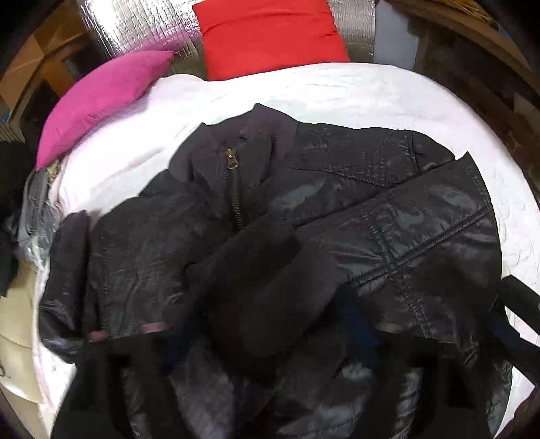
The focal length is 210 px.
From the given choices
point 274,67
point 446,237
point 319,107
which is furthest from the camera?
point 274,67

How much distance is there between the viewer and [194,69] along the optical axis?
463mm

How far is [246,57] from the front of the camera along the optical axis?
1.258ft

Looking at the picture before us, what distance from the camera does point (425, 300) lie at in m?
0.120

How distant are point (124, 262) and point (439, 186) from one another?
339mm

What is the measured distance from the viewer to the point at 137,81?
0.873 ft

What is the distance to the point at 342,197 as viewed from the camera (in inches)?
6.81

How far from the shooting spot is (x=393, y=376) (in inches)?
1.67

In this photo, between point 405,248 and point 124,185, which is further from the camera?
point 124,185

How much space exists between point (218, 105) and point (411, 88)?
1.356 feet

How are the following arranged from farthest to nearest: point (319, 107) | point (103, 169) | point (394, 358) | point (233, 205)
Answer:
point (103, 169)
point (319, 107)
point (233, 205)
point (394, 358)

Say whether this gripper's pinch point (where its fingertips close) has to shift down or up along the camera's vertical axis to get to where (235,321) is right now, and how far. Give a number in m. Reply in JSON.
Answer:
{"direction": "down", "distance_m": 0.023}

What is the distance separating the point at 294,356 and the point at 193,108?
421 millimetres

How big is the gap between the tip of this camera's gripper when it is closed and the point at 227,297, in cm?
2.9

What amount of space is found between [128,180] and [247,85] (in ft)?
0.976

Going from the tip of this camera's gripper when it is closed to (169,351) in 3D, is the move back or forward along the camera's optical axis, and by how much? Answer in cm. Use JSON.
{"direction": "back", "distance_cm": 6.9}

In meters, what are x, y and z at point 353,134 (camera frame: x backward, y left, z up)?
(-0.204, -0.097, 0.111)

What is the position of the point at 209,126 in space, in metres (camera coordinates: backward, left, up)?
(-0.274, 0.090, 0.158)

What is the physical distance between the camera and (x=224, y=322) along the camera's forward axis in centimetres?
12.6

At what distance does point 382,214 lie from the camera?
0.156 m

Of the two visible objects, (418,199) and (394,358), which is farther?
(418,199)

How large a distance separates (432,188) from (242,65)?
50.1 cm

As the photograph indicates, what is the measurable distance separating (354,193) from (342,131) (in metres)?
0.094

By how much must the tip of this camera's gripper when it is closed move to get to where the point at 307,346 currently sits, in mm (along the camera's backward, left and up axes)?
(14, -25, -38)

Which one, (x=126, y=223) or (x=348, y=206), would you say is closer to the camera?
(x=348, y=206)

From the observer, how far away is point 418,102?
0.260 meters

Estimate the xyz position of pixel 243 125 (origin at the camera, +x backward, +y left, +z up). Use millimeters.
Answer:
(-252, 35, 144)
